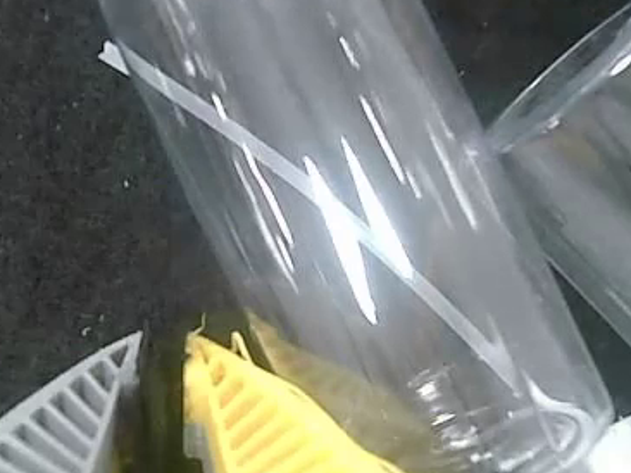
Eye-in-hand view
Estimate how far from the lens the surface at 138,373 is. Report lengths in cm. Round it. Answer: 12 cm
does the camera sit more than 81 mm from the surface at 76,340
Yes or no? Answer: yes
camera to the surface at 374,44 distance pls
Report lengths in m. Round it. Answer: 0.11 m
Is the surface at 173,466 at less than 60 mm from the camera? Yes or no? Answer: no
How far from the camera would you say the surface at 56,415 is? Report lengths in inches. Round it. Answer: 4 in
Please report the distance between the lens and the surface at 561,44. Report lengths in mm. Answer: 148 mm
